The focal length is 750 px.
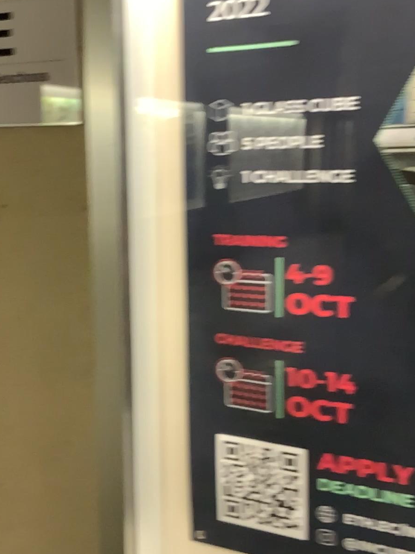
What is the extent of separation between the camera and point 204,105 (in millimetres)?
1084

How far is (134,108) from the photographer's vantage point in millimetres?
1034

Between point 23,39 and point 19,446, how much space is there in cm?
73

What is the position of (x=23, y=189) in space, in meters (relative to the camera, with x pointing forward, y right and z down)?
(1.29, -0.32, -0.15)

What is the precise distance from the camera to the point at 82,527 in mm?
1347

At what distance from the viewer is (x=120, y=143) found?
1.02 metres

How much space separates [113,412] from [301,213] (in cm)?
39

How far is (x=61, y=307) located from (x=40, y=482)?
337 millimetres

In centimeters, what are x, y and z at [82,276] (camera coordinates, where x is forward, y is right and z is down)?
(122, -21, 0)

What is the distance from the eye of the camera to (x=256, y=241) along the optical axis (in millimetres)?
1085

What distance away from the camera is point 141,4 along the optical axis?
1.07 m

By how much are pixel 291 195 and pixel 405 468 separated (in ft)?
1.32

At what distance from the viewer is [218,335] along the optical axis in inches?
44.8

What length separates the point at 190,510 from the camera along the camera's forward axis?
120 cm

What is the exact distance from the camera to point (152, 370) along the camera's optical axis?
119cm

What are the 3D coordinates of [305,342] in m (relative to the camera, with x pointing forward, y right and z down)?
(1.08, 0.14, 0.09)
